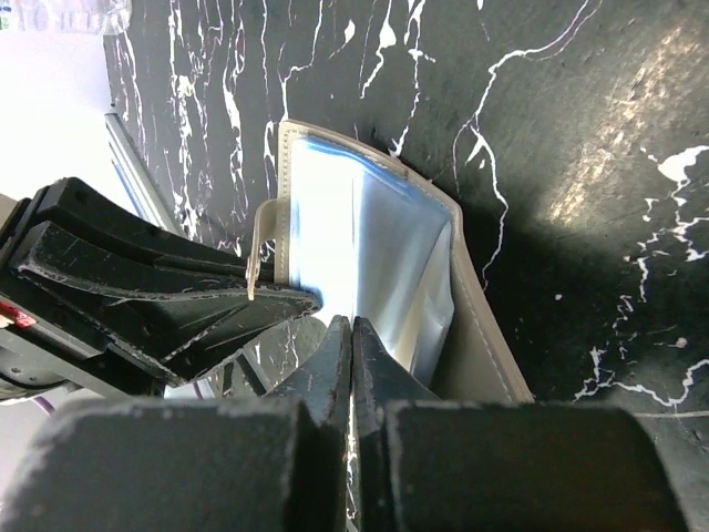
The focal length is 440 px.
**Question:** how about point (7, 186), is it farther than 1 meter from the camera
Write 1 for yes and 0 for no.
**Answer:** 0

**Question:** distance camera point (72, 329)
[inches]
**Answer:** Approximately 6.7 inches.

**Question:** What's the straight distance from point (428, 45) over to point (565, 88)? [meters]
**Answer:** Roughly 0.048 meters in a straight line.

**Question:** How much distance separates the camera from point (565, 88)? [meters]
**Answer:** Approximately 0.104 meters.

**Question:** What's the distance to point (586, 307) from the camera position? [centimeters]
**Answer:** Looks like 11.5 centimeters.

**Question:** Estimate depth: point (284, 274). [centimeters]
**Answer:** 21.0 centimeters from the camera.

